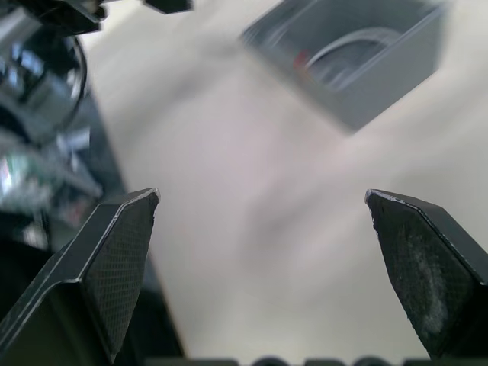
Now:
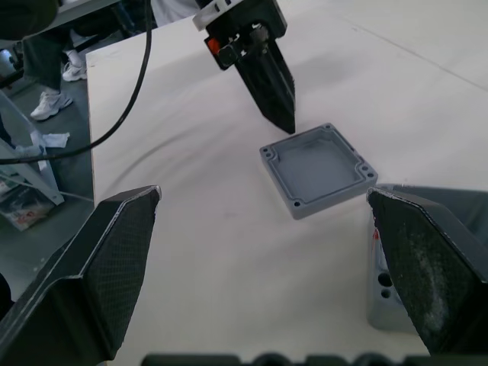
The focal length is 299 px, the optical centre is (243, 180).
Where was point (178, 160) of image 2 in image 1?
[169, 78]
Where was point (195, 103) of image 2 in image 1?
[175, 27]
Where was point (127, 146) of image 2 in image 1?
[124, 85]
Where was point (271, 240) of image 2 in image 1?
[262, 107]
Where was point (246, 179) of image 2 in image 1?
[232, 69]
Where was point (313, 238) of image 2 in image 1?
[301, 92]
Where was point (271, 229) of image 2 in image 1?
[262, 98]
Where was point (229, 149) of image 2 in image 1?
[212, 52]
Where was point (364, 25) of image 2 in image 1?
out of view
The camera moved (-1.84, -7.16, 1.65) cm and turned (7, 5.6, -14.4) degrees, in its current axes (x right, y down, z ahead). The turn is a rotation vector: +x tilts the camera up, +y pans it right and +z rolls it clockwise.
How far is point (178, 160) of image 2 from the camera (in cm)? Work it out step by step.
In image 1: (169, 78)
Lens distortion: small
Corrected for the turn = (169, 78) rotated by (-7, -5.6, 14.4) degrees = (164, 97)
Disparity in y = 97 - 160 = -63 px
Pixels from centre = 97 - 180 = -83 px
Depth = (focal length * move down - pixels from centre * move ahead) / disparity = (299 * (-7.16) - (-83) * 1.65) / (-63) = (-2140.84 - (-136.95)) / (-63) = -2003.89 / (-63) = 31.8 cm
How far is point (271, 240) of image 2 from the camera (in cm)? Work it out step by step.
In image 1: (262, 107)
Lens distortion: small
Corrected for the turn = (262, 107) rotated by (-7, -5.6, 14.4) degrees = (246, 148)
Disparity in y = 148 - 240 = -92 px
Pixels from centre = 148 - 180 = -32 px
Depth = (focal length * move down - pixels from centre * move ahead) / disparity = (299 * (-7.16) - (-32) * 1.65) / (-92) = (-2140.84 - (-52.8)) / (-92) = -2088.04 / (-92) = 22.7 cm
